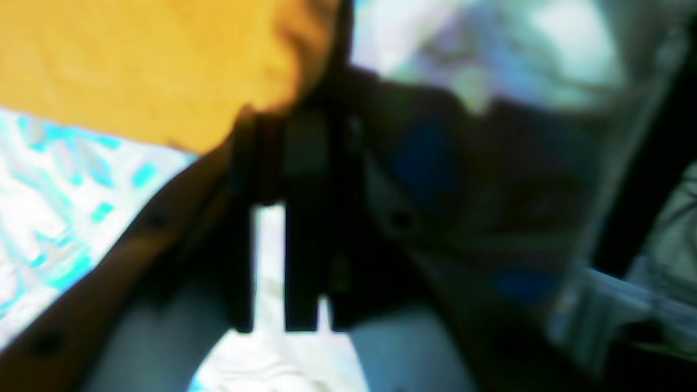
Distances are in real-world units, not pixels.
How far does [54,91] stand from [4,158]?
7.2cm

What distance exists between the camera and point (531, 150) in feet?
0.337

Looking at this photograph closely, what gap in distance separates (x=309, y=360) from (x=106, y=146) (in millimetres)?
90

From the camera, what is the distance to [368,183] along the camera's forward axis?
91 mm

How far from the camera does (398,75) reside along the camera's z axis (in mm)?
106

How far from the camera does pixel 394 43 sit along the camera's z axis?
0.103m

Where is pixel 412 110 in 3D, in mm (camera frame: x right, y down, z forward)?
(12, -17, 108)

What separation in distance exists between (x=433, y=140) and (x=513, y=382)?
0.190 feet

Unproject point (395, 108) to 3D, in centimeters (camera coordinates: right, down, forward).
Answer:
(0.9, -1.7, 10.8)

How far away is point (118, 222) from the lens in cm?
18.6

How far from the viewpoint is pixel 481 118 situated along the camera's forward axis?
0.104m

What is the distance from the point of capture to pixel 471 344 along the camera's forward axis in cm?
6.6

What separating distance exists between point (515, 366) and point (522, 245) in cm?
5.3

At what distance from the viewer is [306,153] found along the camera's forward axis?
93mm

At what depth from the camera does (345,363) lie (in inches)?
5.94

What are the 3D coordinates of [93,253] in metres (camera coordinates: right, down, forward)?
(-0.104, 0.024, 0.214)
